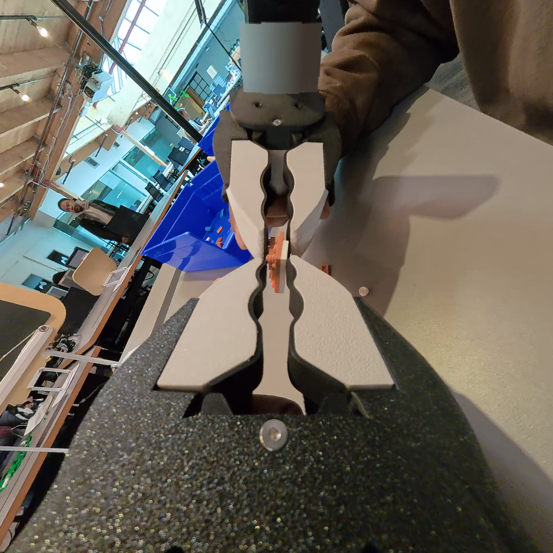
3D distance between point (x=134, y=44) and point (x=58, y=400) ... 683.4 centimeters.
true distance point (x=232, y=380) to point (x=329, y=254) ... 20.7 centimeters.
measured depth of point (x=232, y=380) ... 6.7 centimeters.
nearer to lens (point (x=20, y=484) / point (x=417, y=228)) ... Point (x=417, y=228).
